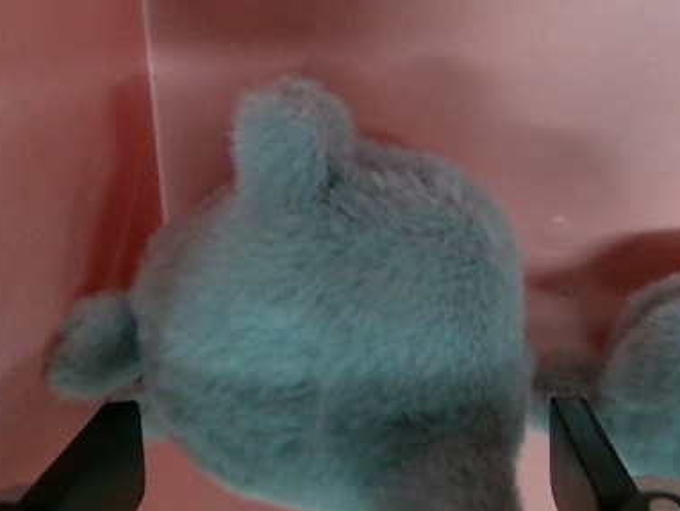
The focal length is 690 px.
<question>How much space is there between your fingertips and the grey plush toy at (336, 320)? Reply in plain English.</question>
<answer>The straight-line distance between the gripper tips and the grey plush toy at (336, 320) is 44 mm.</answer>
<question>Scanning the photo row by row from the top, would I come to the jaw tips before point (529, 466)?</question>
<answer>Yes.</answer>
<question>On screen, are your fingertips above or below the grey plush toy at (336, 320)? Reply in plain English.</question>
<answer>The fingertips appear below the grey plush toy at (336, 320) in the photo.</answer>
